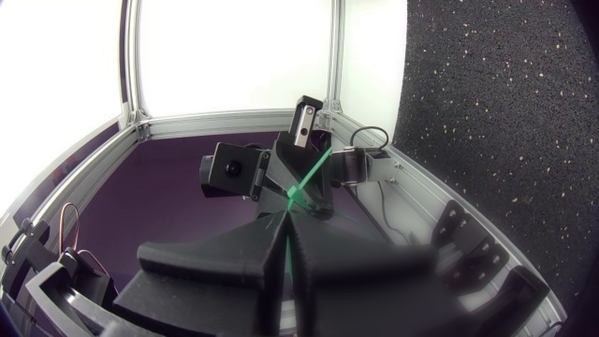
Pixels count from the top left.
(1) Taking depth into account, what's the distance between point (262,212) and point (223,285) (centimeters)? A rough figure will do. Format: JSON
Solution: {"estimate_cm": 12}
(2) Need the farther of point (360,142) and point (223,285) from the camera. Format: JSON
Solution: {"estimate": "point (360,142)"}
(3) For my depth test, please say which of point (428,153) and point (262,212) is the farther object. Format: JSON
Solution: {"estimate": "point (428,153)"}
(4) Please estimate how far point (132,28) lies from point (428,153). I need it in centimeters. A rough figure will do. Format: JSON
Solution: {"estimate_cm": 96}
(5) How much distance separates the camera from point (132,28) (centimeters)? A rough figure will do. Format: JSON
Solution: {"estimate_cm": 49}
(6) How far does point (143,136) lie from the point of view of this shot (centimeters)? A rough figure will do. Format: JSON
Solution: {"estimate_cm": 64}
